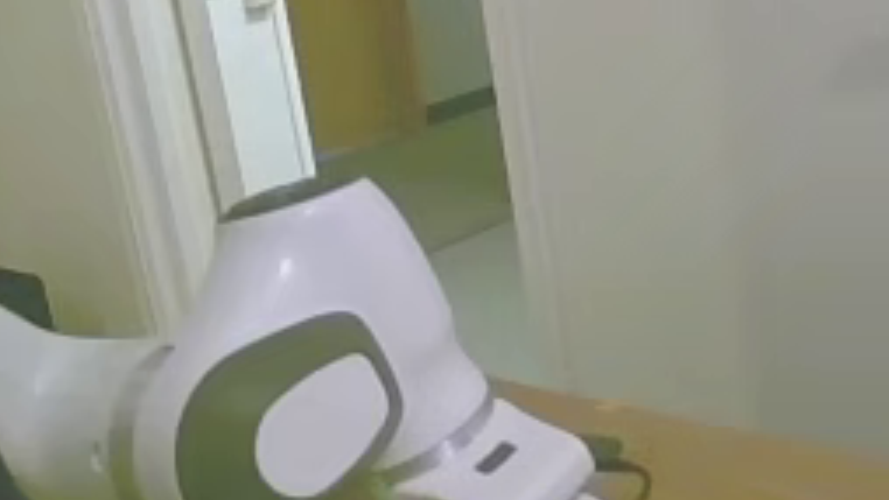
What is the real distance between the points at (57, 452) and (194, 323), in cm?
8.7
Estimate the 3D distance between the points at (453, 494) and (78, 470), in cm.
16.0
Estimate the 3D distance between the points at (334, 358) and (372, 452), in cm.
4.5
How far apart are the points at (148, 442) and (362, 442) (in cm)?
8.5
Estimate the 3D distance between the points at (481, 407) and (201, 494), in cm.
15.1
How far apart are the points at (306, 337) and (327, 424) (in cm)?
3.7
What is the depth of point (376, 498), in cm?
63.6
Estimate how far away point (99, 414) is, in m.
0.576
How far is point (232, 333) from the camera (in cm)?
56.4
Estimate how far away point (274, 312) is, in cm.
57.6
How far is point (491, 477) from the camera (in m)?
0.622
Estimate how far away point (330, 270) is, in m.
0.596
